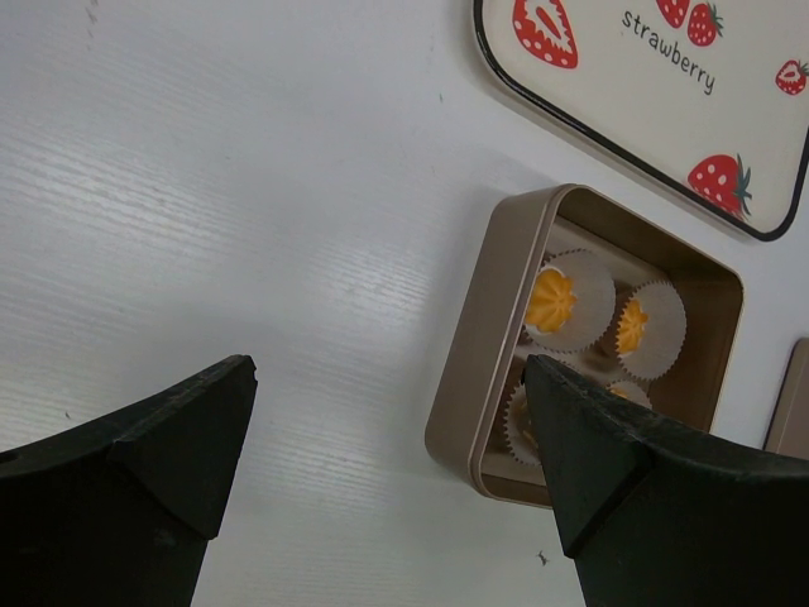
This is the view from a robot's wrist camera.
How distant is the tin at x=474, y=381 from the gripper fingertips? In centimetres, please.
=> 14.2 cm
